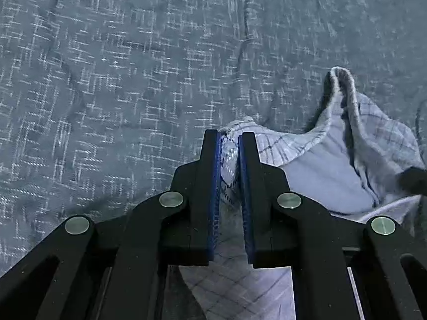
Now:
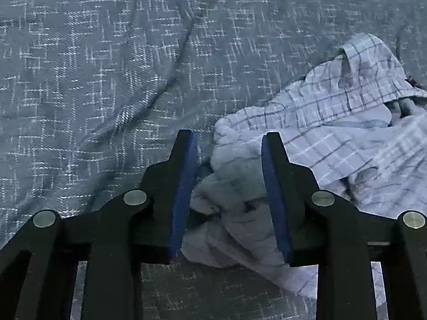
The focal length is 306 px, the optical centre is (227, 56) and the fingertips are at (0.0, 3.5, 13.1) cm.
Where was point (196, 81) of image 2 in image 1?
[279, 122]
